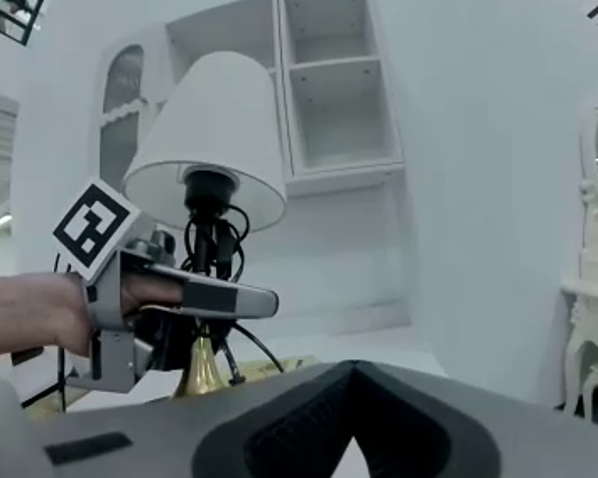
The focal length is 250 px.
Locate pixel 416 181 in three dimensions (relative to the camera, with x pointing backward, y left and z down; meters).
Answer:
(-0.826, -0.412, -0.207)

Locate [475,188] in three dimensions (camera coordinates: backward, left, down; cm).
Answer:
(-78.6, -64.3, -19.1)

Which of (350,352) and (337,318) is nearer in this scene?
(350,352)

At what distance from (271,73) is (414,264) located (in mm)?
702

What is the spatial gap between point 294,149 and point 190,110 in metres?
0.470

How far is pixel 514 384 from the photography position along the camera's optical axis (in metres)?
0.784

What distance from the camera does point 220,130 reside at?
215 mm

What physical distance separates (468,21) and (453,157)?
673mm

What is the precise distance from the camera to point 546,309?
0.748m

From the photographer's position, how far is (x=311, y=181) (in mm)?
677

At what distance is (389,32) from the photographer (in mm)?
806

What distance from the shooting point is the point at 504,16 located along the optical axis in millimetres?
696

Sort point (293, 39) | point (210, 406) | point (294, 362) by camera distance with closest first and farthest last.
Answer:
point (210, 406)
point (294, 362)
point (293, 39)

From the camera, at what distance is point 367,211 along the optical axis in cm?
87.6

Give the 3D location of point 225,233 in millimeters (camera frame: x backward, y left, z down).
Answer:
(-246, 70, -5)

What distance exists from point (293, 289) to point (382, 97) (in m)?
0.718

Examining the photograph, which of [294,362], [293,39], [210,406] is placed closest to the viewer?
[210,406]

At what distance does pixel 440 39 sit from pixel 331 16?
0.452 metres

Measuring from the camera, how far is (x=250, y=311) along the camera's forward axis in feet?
0.689

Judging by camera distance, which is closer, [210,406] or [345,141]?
[210,406]

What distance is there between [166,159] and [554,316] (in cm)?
137.8

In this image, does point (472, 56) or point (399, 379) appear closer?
point (399, 379)

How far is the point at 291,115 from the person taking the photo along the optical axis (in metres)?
0.662
